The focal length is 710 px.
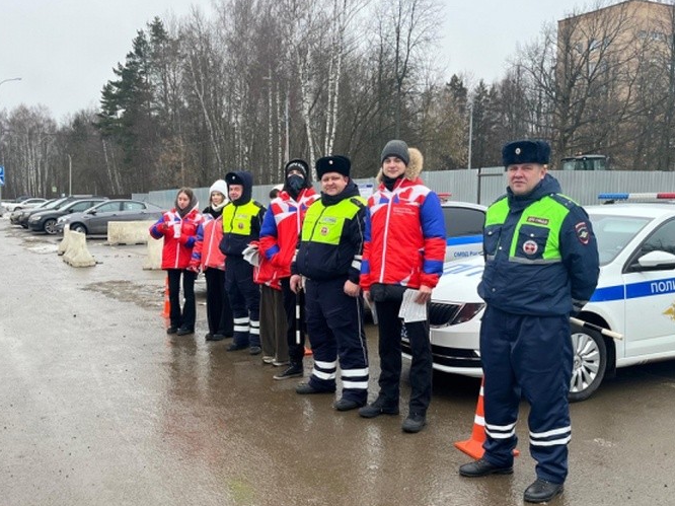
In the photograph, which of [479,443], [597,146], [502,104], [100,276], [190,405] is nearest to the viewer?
[479,443]

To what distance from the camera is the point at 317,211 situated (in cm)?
595

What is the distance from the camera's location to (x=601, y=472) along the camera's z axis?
463 centimetres

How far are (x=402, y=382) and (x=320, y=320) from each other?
1.21 m

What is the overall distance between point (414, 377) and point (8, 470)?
2.92 metres

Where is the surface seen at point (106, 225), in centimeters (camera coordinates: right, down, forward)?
(-898, -107, 2738)

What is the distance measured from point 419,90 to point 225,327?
120 ft

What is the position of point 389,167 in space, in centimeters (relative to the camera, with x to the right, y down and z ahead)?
(39, -64, 544)

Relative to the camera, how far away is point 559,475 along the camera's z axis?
424 cm

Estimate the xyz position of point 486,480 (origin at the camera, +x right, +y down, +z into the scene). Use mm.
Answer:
(932, 1422, 4481)

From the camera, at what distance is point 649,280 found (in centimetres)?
628

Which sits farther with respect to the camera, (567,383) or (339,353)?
(339,353)

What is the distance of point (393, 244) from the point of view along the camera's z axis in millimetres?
5411

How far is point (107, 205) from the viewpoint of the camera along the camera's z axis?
2793 centimetres

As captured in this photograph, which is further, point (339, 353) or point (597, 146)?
point (597, 146)

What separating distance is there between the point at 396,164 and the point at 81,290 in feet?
30.9

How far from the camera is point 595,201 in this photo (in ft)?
77.9

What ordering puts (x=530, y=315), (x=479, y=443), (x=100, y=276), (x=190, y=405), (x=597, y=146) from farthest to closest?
(x=597, y=146) → (x=100, y=276) → (x=190, y=405) → (x=479, y=443) → (x=530, y=315)

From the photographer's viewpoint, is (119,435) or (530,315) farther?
(119,435)

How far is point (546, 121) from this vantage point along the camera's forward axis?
1878 inches

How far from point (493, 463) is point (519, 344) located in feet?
2.77

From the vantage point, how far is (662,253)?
611cm

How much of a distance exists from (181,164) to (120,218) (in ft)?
78.4
